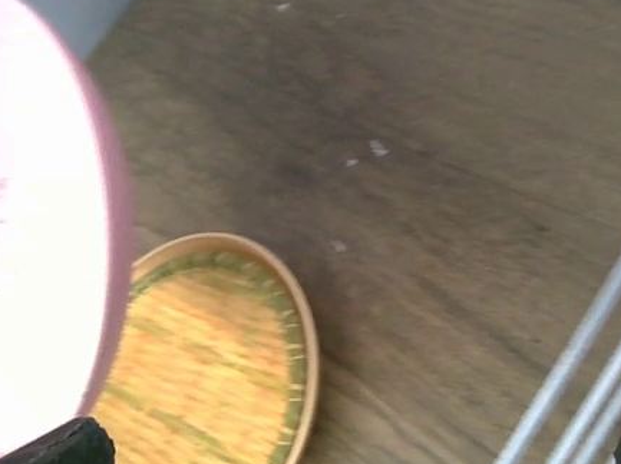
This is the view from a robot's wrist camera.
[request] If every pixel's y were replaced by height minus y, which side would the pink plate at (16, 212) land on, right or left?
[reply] Left.
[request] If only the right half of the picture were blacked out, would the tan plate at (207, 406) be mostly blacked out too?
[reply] No.
